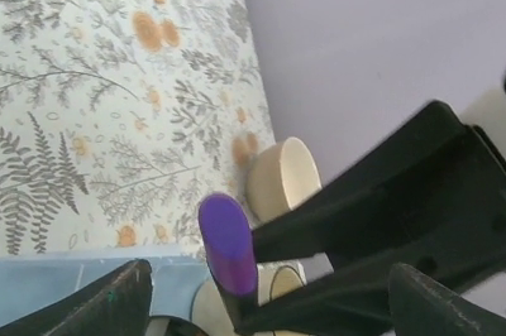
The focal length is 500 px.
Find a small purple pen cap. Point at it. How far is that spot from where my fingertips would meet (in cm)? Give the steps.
Where the fingertips would meet: at (268, 275), depth ≈ 14.9 cm
Small purple pen cap: at (223, 220), depth ≈ 15.9 cm
Ahead = object depth − fingertip depth = 15.9 − 14.9 = 1.0 cm
Right of the fingertips ≈ -1.5 cm
Down from the fingertips ≈ -1.6 cm
Total distance = √(ahead² + right² + down²) = √(1.0² + (-1.5)² + (-1.6)²) = 2.4 cm
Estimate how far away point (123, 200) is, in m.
0.407
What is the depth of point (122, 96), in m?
0.428
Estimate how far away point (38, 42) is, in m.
0.357
